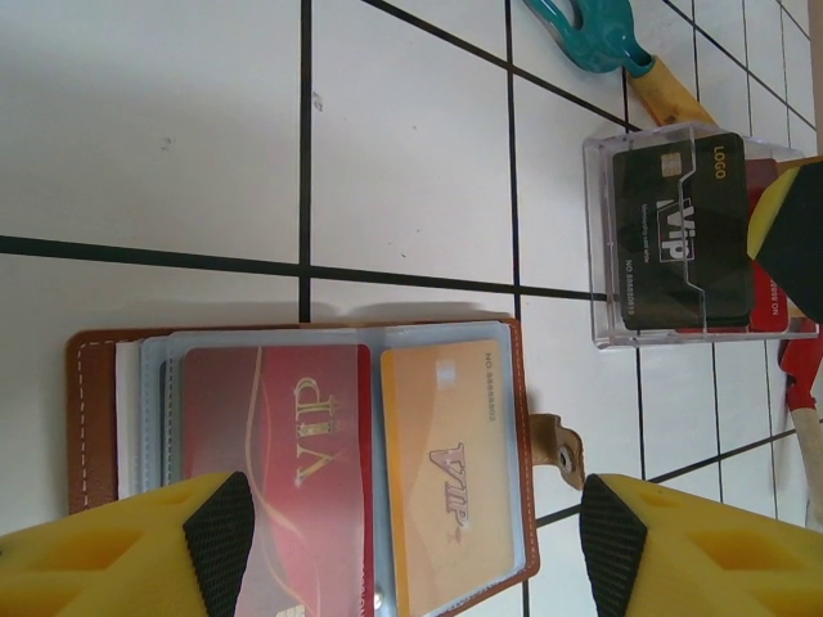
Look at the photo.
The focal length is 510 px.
Is the tan credit card @ (450,485) located on the left relative to the gripper in this image? -> No.
Am I to the right of the red credit card @ (278,414), meaning I should slide left? -> Yes.
In the wrist-mounted camera's frame, is an up or a down shift needed to point at the wallet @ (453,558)? -> down
tcp to the red credit card @ (278,414) along the approach axis, how far
(Unit: centimeters) Just the number. -> 4.0
to reach the wallet do the jaws go right? -> Yes.
Determine if the end effector, advanced 14 centimetres along its pointing direction, would still be short of the tan credit card @ (450,485). -> No.
